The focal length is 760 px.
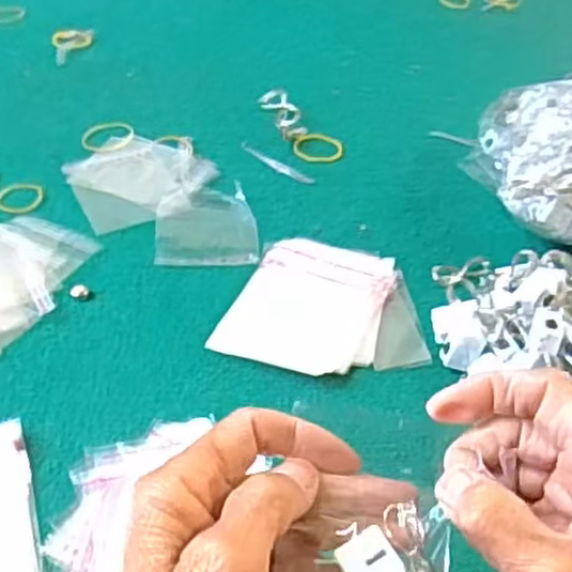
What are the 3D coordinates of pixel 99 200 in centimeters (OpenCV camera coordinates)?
(-12.7, -5.7, 53.7)

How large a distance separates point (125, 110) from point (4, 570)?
1.317 ft

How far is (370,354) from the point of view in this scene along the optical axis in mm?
432

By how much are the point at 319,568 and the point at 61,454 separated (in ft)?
0.539

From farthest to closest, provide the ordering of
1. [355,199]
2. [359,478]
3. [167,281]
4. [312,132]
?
[312,132], [355,199], [167,281], [359,478]

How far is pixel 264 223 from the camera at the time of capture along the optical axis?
0.524 meters

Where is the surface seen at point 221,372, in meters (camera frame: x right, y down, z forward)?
(-0.036, 0.049, 0.424)

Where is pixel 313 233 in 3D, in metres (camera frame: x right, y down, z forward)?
(0.019, -0.034, 0.518)

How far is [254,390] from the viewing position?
416 millimetres

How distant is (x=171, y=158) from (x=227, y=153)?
1.65 inches

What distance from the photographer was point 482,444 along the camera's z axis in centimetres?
27.3

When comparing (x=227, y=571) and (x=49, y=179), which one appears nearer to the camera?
(x=227, y=571)

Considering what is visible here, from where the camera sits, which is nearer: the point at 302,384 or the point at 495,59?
the point at 302,384

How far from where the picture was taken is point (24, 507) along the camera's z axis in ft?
1.163

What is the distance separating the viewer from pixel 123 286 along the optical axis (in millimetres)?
475

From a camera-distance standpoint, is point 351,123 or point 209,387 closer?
point 209,387

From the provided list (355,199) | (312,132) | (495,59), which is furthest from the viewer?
(495,59)

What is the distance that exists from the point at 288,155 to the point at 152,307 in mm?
189

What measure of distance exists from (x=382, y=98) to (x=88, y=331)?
352mm

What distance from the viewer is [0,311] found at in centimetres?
45.1

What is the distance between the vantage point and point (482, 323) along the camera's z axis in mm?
420

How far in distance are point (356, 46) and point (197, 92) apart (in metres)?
0.172

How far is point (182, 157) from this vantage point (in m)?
0.577
